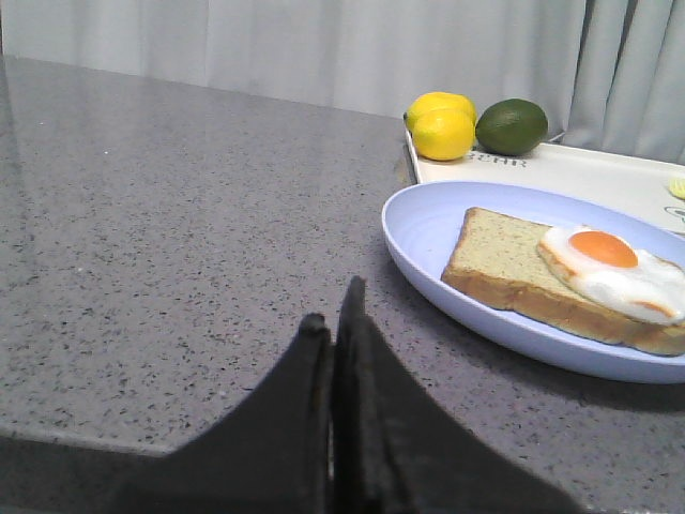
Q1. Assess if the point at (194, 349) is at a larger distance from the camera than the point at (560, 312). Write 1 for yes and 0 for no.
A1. 0

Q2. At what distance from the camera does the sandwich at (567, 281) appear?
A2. Roughly 29.0 centimetres from the viewpoint.

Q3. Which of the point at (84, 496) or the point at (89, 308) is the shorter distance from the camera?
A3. The closer one is the point at (84, 496).

